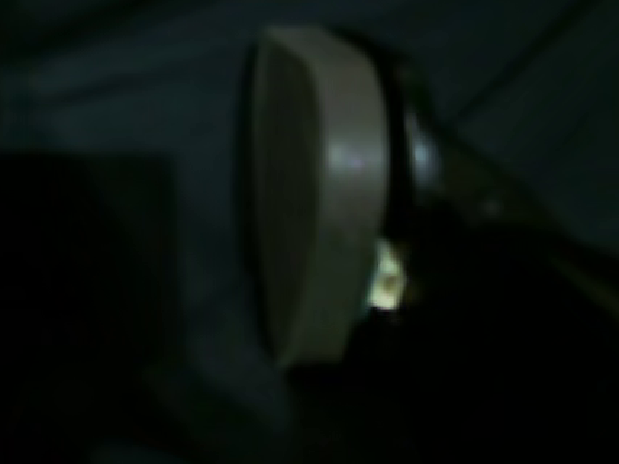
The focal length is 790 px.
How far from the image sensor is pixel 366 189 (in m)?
0.089

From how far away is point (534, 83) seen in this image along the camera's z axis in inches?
5.87

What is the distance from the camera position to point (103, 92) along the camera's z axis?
0.123 m

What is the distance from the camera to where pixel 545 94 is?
0.491ft

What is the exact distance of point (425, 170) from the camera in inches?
3.52

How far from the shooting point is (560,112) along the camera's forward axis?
151 millimetres

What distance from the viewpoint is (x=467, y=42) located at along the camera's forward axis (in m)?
0.144
